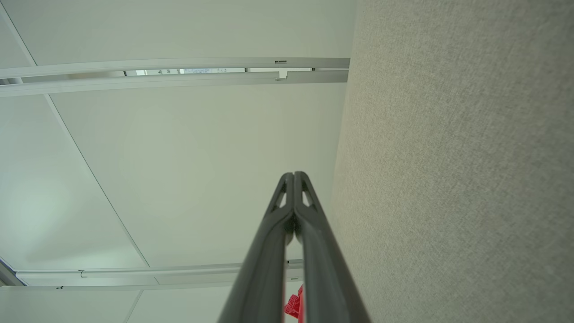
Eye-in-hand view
Measured from the camera, the farther of point (430,205) and point (96,240) is point (96,240).
Point (420,198) lies at roughly 200 millimetres from the camera.
The image puts point (497,171) at a depth of 130 millimetres.
In this image, the depth of point (492,46) is roughly 127 millimetres.
Point (132,50) lies at roughly 641 millimetres from the camera.
The depth of point (520,83) is 114 millimetres.
